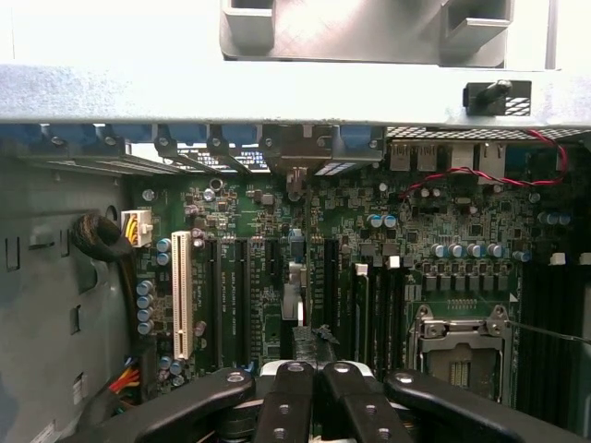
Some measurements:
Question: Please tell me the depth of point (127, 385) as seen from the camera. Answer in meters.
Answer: Point (127, 385) sits about 0.223 m away.

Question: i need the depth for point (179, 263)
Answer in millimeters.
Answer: Around 242 mm.

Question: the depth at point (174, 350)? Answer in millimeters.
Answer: Somewhere near 243 mm.

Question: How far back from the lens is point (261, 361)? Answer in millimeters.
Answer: That's 259 mm.

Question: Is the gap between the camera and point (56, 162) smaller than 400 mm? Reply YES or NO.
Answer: YES

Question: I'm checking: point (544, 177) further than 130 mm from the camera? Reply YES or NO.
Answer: YES

